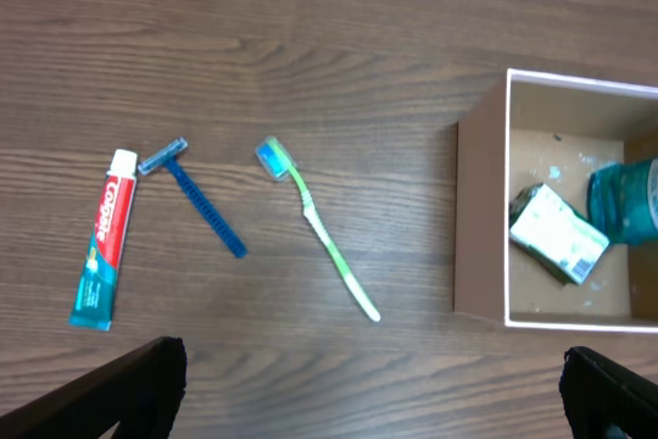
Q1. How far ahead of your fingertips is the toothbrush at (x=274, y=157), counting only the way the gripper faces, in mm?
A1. 266

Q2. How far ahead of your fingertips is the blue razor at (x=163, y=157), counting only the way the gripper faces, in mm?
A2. 249

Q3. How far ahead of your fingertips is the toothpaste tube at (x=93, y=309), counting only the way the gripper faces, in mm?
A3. 177

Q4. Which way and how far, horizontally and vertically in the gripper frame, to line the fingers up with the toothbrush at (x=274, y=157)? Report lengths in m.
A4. left: 0.085 and down: 0.032

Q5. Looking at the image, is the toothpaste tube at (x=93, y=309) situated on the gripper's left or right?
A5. left

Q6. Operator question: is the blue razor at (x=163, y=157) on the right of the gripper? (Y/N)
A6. N

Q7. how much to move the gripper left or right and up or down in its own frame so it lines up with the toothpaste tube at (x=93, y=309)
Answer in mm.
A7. left: 220 and down: 128

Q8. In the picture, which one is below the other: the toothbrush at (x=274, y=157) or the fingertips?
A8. the fingertips

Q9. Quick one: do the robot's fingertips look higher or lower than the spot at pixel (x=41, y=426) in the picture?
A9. higher

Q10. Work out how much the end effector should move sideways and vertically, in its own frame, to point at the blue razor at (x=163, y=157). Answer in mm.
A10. left: 175 and down: 26

